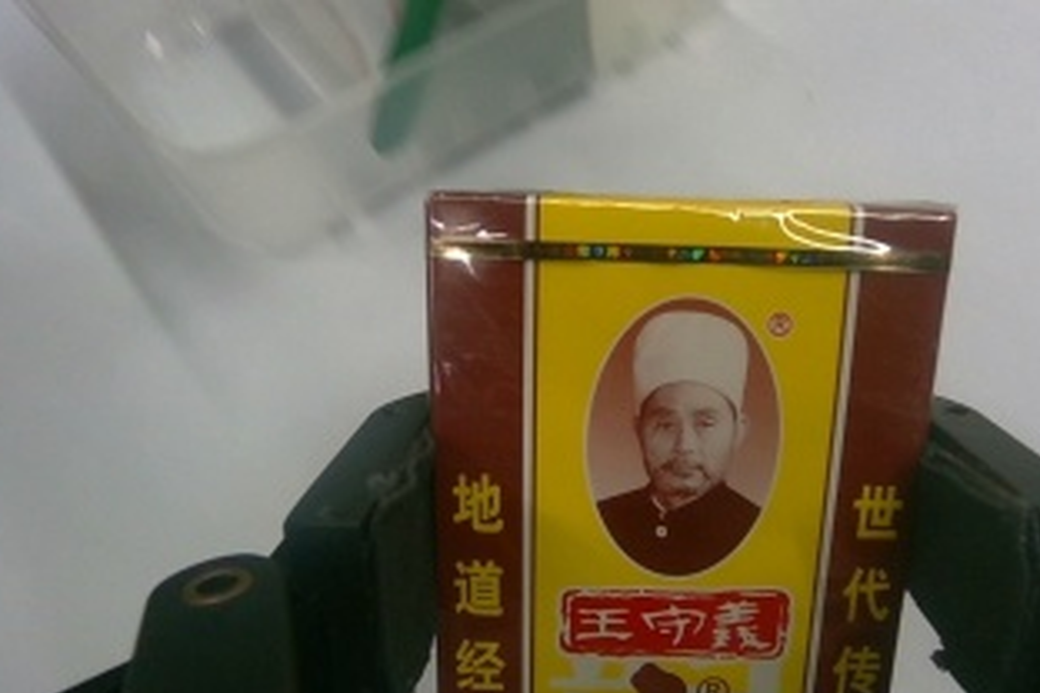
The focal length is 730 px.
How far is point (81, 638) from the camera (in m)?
0.18
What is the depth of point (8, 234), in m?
0.24
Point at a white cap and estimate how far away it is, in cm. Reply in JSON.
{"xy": [688, 348], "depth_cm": 8.3}
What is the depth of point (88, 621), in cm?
18.5
